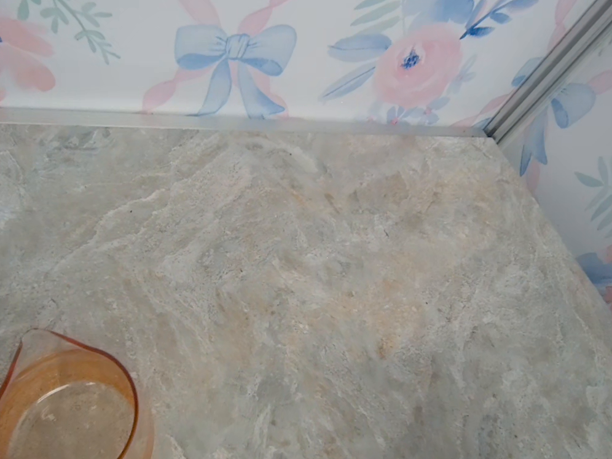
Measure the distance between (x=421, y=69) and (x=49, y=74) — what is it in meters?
0.482

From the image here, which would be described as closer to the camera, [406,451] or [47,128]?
[406,451]

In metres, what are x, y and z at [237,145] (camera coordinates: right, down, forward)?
(-0.085, -0.094, 0.501)

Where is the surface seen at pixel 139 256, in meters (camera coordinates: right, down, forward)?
(-0.157, 0.024, 0.373)

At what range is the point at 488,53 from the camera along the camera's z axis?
643 mm

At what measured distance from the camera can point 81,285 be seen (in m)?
0.337

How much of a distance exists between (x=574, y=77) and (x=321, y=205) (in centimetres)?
47.4

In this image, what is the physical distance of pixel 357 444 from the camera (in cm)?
35.8

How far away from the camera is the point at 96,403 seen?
294mm

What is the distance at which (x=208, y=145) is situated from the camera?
1.583 feet

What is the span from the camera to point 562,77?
2.285ft

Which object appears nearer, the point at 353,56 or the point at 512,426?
the point at 512,426

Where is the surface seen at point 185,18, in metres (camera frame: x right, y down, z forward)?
(-0.129, -0.206, 0.432)

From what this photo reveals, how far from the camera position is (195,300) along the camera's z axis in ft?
1.218

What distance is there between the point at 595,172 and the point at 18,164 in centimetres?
76.5

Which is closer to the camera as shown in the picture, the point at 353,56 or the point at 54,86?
the point at 54,86

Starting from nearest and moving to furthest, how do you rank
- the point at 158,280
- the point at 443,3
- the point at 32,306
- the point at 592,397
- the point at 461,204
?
the point at 32,306 < the point at 158,280 < the point at 592,397 < the point at 443,3 < the point at 461,204

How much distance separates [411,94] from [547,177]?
0.274 metres

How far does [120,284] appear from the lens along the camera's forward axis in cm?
35.1

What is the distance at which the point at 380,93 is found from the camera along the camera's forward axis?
2.057ft

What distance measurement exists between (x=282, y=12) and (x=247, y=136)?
0.134 metres

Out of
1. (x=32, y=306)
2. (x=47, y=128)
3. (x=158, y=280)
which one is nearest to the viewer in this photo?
(x=32, y=306)

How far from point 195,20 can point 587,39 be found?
22.09 inches
